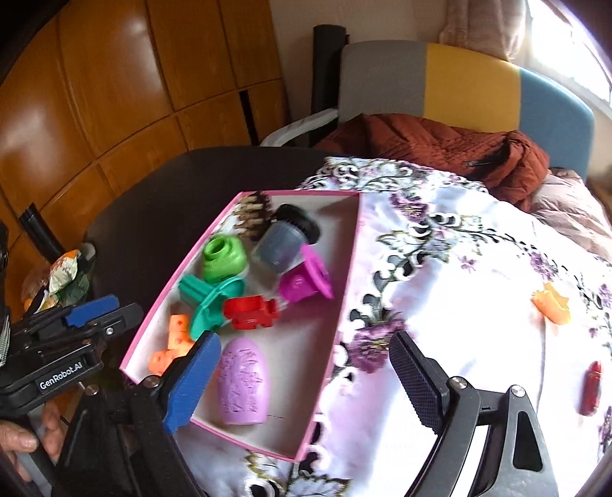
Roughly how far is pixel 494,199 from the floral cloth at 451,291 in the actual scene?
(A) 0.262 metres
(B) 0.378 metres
A

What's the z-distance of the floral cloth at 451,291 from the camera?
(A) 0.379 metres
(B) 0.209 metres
B

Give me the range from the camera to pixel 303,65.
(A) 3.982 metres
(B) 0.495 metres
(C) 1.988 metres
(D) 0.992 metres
D

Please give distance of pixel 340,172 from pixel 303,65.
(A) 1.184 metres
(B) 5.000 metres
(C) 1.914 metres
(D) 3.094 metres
A

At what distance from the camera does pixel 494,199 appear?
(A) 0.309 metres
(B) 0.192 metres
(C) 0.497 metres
A

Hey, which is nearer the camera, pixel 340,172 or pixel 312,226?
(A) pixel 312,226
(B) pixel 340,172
A

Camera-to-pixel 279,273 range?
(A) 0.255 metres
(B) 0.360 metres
A

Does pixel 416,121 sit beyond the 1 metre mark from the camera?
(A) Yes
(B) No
B

